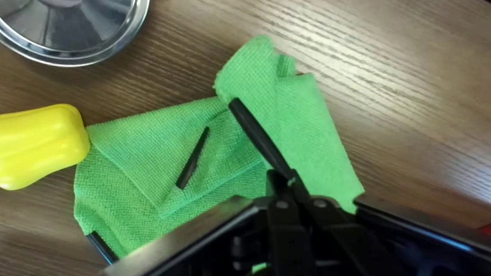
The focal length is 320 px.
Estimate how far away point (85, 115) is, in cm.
22.3
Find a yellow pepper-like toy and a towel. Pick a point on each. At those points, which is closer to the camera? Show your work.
Yellow pepper-like toy: pixel (30, 142), depth ≈ 19.3 cm
Towel: pixel (132, 205), depth ≈ 23.2 cm
Comparison: 19.3 < 23.2
Closer: yellow pepper-like toy
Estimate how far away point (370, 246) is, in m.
0.094
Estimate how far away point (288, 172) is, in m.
0.159
